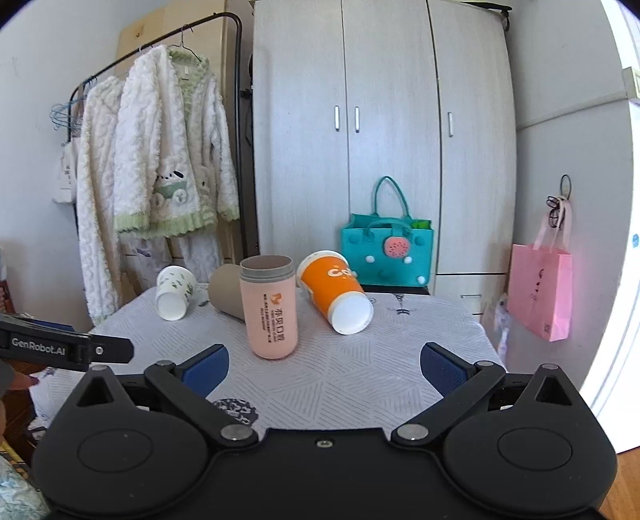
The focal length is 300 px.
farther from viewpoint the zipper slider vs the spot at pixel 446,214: no zipper slider in this image
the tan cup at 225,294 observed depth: 42 cm
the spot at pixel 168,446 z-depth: 5 cm
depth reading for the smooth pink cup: 31 cm
